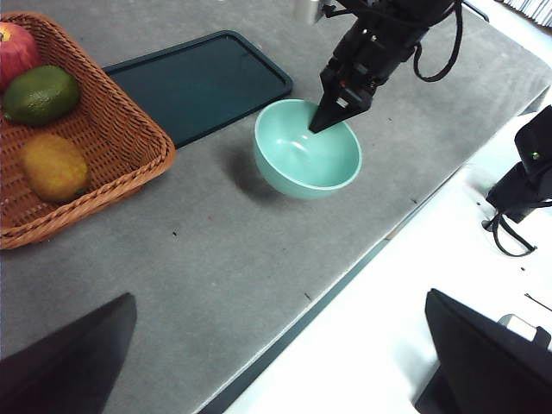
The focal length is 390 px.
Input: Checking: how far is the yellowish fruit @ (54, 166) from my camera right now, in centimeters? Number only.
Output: 37.1
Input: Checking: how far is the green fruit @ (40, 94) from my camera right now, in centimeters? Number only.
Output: 41.4
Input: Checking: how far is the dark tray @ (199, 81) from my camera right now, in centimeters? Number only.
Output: 56.4
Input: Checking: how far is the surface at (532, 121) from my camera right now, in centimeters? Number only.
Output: 50.5
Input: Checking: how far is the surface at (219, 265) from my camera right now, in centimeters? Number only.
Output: 41.3
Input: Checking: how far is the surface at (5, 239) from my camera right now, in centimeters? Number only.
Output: 31.7
